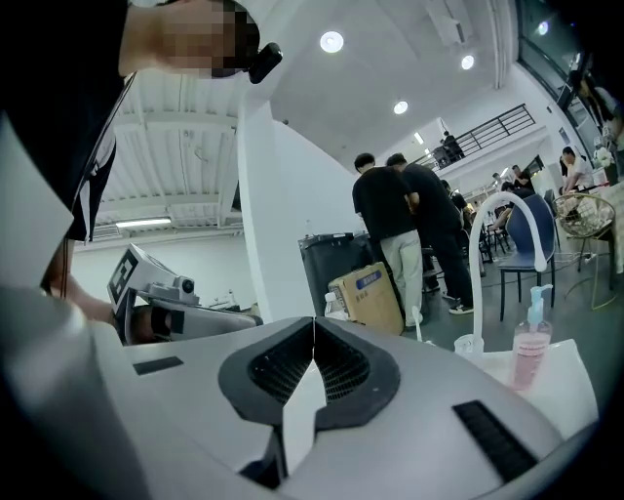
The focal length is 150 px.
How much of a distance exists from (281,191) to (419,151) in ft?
23.76

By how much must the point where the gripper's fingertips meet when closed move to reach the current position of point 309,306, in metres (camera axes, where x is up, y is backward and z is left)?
(-0.261, -0.636, 0.009)

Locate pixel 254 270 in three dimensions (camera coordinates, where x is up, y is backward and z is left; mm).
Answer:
(-129, -738, 302)

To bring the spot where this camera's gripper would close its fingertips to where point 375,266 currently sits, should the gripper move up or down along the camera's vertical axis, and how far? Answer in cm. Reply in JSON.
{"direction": "down", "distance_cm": 11.2}

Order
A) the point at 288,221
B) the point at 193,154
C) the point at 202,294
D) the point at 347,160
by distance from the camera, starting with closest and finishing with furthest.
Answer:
the point at 288,221, the point at 193,154, the point at 202,294, the point at 347,160

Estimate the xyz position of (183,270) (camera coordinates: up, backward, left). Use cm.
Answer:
(-61.1, -307.9, 333.1)

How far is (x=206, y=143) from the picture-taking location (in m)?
1.43

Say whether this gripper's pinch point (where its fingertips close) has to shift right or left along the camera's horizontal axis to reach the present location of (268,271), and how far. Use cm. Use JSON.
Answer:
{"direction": "left", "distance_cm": 19.9}

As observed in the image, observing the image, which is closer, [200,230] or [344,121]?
[200,230]

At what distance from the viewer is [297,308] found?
0.70 metres

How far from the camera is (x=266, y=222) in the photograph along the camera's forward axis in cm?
72.7

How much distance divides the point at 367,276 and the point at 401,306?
62.1cm

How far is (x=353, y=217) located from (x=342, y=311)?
2392 mm

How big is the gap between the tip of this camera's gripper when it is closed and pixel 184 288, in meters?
0.16

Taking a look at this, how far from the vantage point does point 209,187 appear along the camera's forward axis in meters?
2.28

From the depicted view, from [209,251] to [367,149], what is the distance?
24.134 feet

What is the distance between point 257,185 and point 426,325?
5.618 feet

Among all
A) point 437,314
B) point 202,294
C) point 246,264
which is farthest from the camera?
point 246,264

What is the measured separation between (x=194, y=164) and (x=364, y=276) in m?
2.65

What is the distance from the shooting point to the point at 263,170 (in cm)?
79.2

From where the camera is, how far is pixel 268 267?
67.7cm

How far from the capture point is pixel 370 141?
210.25 inches

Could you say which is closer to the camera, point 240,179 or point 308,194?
point 240,179

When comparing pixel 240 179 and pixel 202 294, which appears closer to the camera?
pixel 240 179

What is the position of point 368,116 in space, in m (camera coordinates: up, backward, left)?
(4.700, -4.138, -2.009)

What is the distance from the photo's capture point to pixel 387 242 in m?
1.20

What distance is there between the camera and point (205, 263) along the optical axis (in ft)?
11.23
